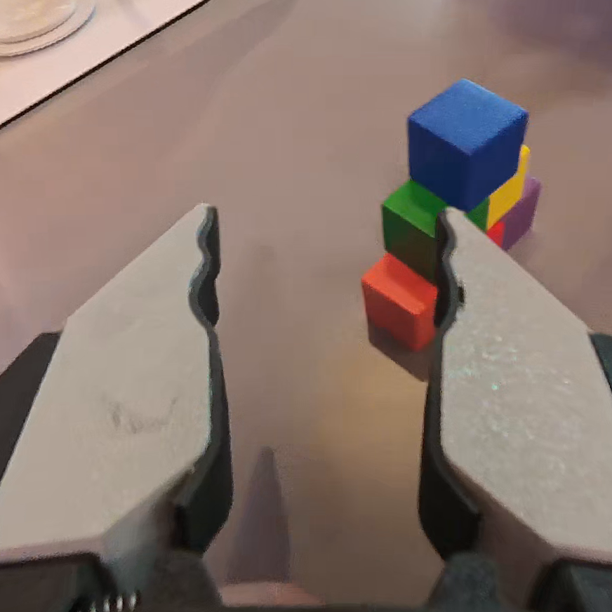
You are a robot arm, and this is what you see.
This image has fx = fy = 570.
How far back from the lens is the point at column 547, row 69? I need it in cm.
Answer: 27.5 cm or so.
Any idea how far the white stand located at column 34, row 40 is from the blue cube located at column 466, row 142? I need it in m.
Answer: Somewhere around 0.331 m.
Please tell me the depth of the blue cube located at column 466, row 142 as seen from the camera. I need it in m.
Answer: Approximately 0.152 m.
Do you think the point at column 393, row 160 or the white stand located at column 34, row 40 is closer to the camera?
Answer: The point at column 393, row 160 is closer.
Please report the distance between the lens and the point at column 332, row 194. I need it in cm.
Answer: Close to 25.4 cm.
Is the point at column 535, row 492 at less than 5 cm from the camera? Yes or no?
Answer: No.
